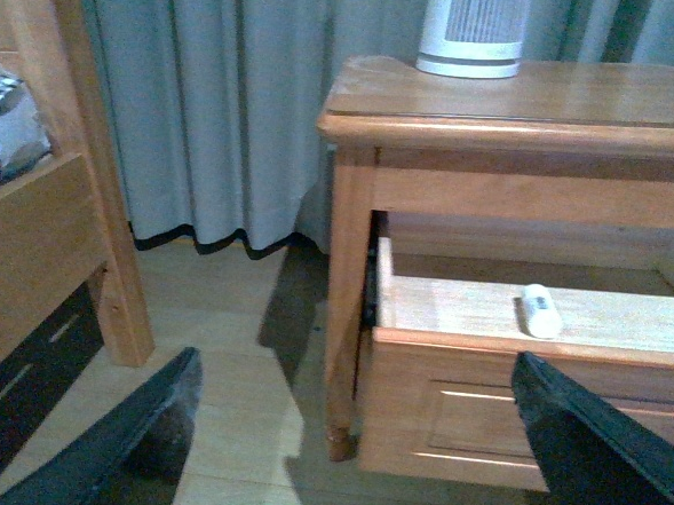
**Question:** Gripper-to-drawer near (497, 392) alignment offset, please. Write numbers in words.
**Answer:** thirteen centimetres to the right; seventeen centimetres down

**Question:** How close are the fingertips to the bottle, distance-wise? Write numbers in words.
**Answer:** forty-three centimetres

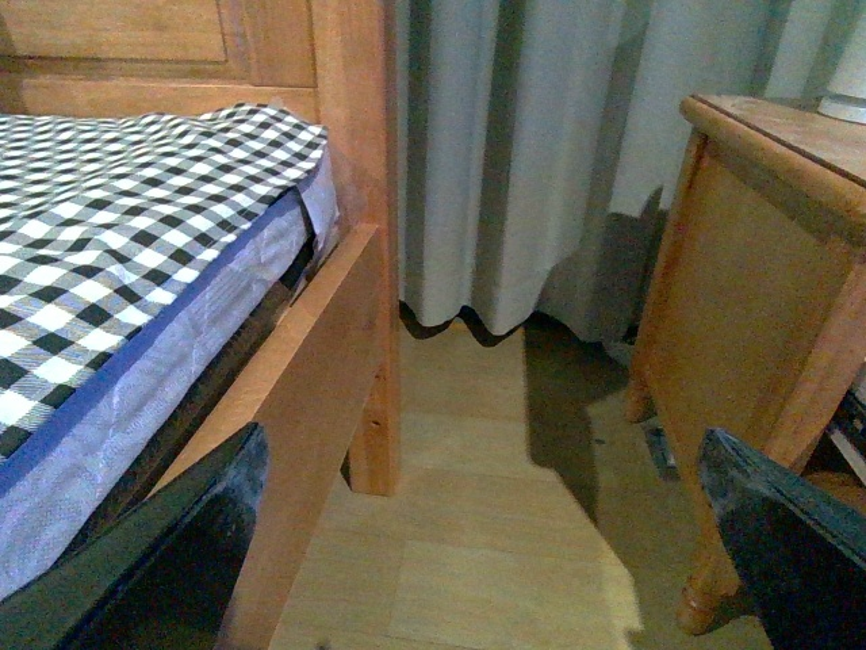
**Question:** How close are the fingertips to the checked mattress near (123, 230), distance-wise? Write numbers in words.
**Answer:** twenty-three centimetres

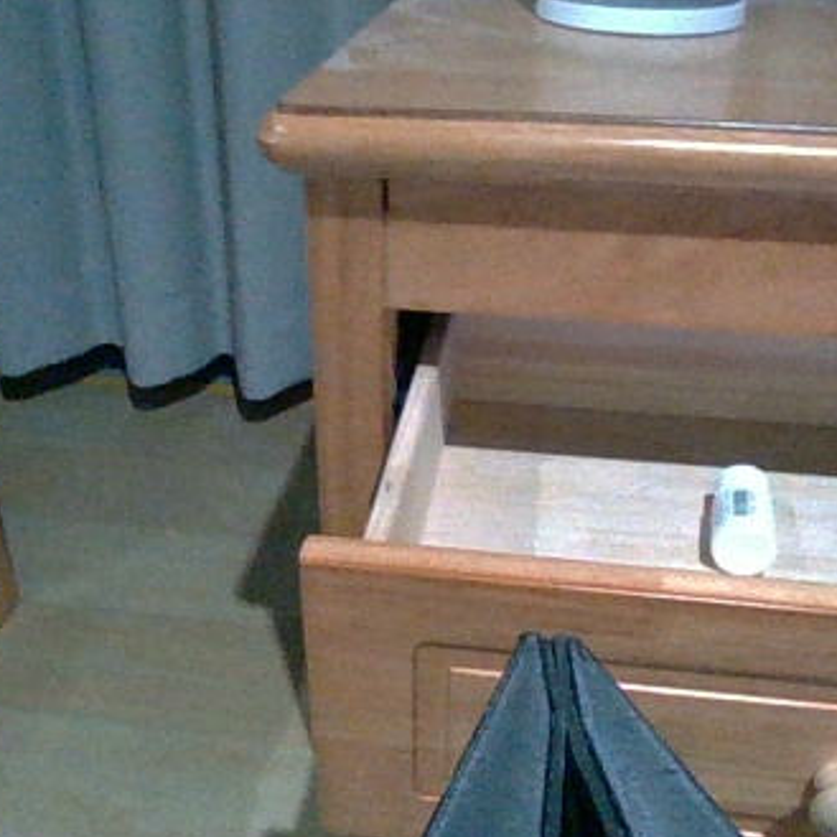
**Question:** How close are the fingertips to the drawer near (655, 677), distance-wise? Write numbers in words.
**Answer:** twenty-five centimetres

